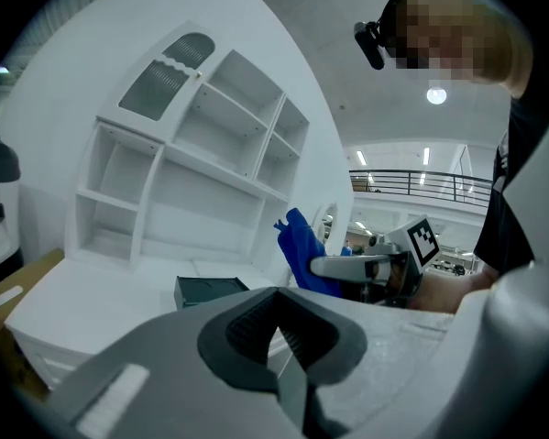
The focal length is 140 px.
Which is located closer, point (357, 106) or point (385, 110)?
point (385, 110)

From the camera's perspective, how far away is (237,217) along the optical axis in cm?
93.0

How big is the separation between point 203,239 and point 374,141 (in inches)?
206.32

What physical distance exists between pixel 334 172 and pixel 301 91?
1.054 meters

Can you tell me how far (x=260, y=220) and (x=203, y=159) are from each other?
1.983 ft

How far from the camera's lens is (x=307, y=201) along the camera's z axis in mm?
1392

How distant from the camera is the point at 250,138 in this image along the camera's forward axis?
2.577ft

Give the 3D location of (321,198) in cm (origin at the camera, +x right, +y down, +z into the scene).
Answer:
(54.9, -24.8, 157.0)

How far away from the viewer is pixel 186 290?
360mm

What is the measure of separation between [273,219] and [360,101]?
5.410 metres

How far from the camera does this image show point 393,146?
334.8cm

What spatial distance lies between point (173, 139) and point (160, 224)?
457mm

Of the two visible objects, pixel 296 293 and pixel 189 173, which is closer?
pixel 296 293

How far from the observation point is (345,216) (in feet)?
7.131

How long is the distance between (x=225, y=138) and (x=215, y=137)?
0.058m

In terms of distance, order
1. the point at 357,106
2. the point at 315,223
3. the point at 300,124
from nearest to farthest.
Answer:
the point at 300,124
the point at 315,223
the point at 357,106

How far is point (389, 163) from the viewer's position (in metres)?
3.578

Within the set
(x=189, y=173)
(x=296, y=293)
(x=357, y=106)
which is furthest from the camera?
(x=357, y=106)

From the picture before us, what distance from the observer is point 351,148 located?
424.6 centimetres

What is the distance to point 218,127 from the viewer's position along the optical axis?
71.6 centimetres

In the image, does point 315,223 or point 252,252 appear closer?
point 252,252

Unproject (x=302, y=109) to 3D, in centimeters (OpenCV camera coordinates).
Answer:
(28.2, -109.7, 115.1)

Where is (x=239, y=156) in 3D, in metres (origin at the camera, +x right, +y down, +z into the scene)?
(-0.222, -0.403, 0.823)
